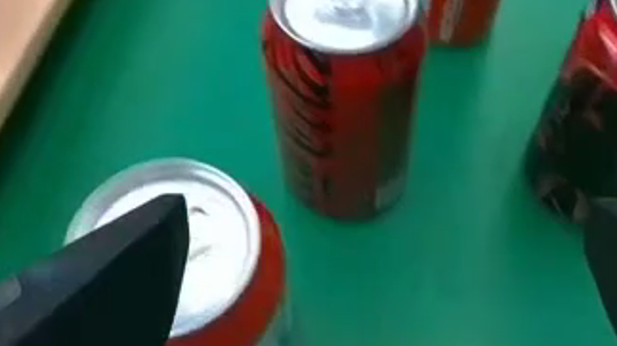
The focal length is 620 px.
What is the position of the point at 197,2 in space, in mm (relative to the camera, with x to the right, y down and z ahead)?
(-72, -111, 399)

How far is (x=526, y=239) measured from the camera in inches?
11.87

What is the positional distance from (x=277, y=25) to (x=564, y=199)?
16.2 centimetres

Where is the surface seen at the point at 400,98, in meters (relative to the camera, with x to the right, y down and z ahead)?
(0.035, -0.029, 0.232)

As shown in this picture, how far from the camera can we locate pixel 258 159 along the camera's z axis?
0.334 metres

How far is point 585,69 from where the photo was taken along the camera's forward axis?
0.231 metres

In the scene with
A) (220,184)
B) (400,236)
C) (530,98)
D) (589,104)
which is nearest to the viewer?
(220,184)

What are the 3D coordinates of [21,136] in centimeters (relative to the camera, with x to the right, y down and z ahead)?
(-16.0, -2.1, 35.0)

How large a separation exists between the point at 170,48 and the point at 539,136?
0.728ft

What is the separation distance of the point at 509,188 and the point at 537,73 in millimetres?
82

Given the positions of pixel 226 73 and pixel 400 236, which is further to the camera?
pixel 226 73

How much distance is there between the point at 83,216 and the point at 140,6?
0.832ft

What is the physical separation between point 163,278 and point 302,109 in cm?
14.7

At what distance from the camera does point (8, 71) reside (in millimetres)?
316

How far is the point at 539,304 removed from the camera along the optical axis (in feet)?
0.935

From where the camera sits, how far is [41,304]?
0.069 m

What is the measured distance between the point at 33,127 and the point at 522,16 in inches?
11.80

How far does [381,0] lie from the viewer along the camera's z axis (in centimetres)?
22.2

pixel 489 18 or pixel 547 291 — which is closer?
pixel 547 291

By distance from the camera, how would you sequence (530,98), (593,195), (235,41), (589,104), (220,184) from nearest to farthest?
(220,184) < (589,104) < (593,195) < (530,98) < (235,41)

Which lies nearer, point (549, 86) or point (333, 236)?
point (333, 236)

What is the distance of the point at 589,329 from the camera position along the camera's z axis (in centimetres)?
27.8

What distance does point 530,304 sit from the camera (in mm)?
285
